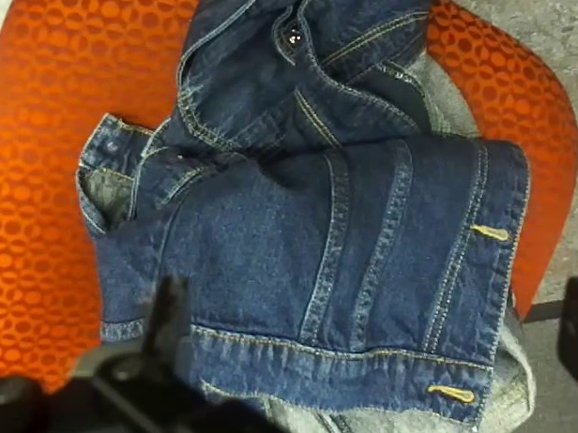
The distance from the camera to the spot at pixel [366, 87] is 50.3 centimeters.
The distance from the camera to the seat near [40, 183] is 52.9 centimeters.
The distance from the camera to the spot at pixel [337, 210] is 41.4 centimeters.
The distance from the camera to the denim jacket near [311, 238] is 40.9 centimeters.
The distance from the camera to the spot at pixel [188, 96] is 50.6 centimeters.
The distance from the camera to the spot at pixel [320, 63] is 50.4 centimeters.
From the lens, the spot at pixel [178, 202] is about 41.7 centimeters away.
